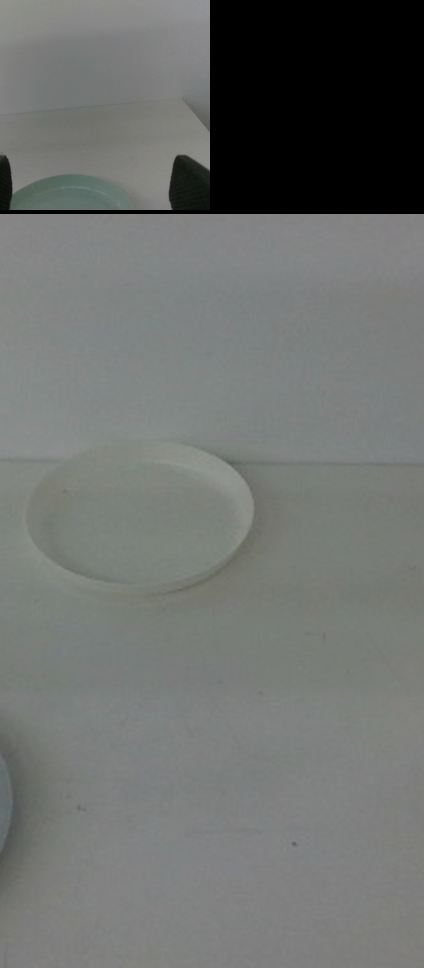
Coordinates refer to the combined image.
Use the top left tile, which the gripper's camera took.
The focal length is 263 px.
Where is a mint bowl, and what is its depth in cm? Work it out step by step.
Position in the image: (71, 192)
Edge pixels: (16, 192), (123, 192)
Span in the image = 123 − 16 = 107 px
True span ≈ 15.0 cm
Distance = focal length × true span ÷ span in the image = 263 × 15.0 ÷ 107 = 36.9 cm
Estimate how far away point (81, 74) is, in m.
0.629
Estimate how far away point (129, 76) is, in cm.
62.8
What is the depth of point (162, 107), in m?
0.617
